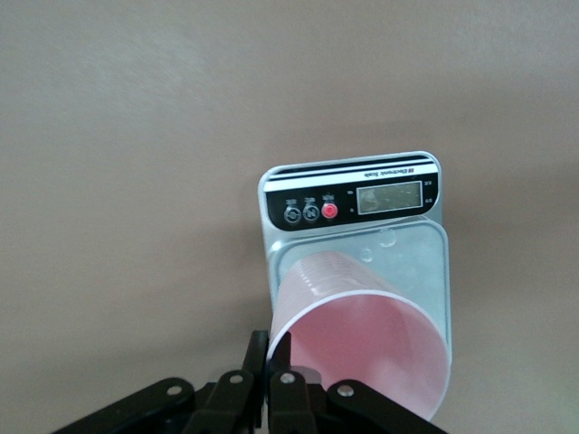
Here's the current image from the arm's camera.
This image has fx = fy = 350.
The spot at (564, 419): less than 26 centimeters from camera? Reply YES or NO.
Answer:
NO.
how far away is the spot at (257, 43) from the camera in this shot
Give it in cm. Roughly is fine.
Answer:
27
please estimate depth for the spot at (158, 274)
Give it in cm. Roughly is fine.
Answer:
30
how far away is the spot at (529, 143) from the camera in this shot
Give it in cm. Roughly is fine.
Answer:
32
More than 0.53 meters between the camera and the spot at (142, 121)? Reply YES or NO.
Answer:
NO.
